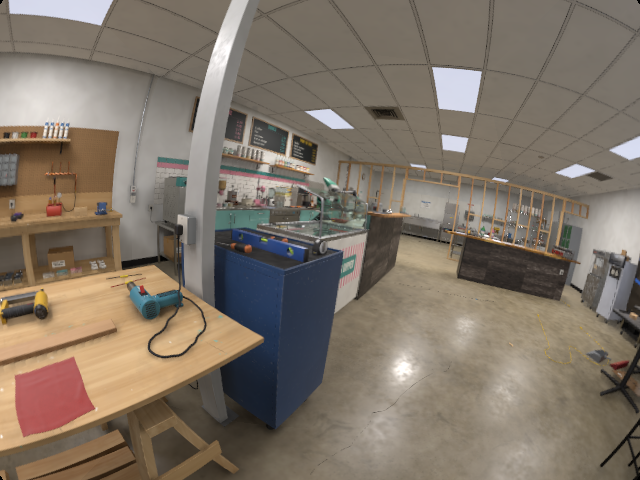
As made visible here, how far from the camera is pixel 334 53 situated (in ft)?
6.703

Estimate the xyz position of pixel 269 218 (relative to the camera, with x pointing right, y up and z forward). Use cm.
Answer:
(-93.2, 39.7, 434.6)

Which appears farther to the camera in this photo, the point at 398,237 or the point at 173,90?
the point at 398,237

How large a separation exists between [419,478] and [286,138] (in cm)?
584.5

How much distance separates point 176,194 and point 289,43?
89.85 inches

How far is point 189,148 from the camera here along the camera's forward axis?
3.227m

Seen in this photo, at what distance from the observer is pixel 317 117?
439.7 centimetres

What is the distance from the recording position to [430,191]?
9940 millimetres

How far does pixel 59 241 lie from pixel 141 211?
1329mm

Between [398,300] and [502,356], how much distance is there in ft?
5.193

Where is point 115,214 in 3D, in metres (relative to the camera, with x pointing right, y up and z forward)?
(-2.235, 0.279, 1.938)

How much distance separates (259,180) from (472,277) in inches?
187.02

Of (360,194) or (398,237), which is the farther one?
(360,194)

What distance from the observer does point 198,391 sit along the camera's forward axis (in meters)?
1.142

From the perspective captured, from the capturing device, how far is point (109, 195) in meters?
2.261

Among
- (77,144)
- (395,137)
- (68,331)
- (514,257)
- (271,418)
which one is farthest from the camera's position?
(395,137)

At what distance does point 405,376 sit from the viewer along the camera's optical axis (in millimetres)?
1542

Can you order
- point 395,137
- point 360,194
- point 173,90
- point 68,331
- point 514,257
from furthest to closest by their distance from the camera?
point 360,194, point 395,137, point 514,257, point 173,90, point 68,331

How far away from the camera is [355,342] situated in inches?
78.39

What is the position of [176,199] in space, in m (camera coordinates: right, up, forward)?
(-1.876, 0.529, 2.717)

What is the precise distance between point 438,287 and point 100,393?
14.037ft

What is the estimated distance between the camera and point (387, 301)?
117.38 inches

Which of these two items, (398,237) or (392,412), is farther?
(398,237)
